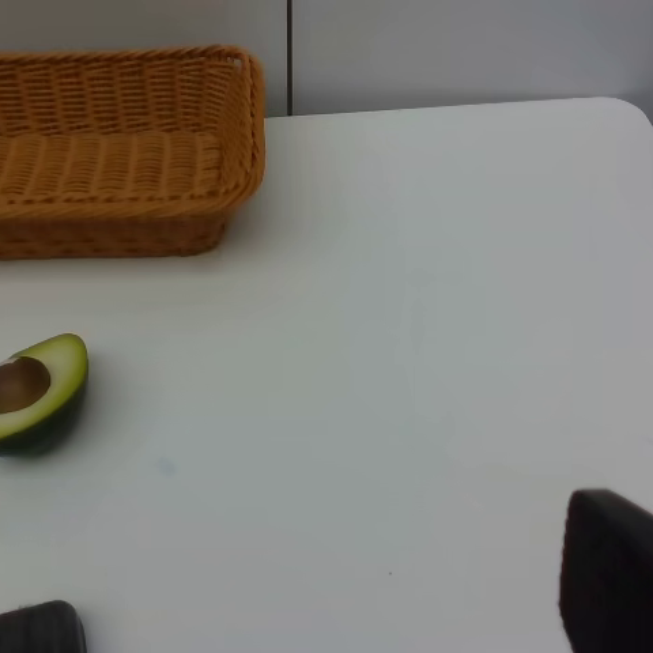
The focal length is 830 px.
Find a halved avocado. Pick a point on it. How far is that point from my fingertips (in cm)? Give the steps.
Where the fingertips would meet: at (244, 534), depth ~ 12.0 cm
Halved avocado: at (27, 395), depth ~ 43.8 cm
Forward = object depth - fingertip depth = 43.8 - 12.0 = 31.8 cm
Right of the fingertips ~ -10.8 cm
Down from the fingertips ~ 0.6 cm
Straight-line distance = sqrt(forward**2 + right**2 + down**2) = sqrt(31.8**2 + (-10.8)**2 + 0.6**2) = 33.6 cm
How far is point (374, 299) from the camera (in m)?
0.525
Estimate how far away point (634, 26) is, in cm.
64.0
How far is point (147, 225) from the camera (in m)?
0.523
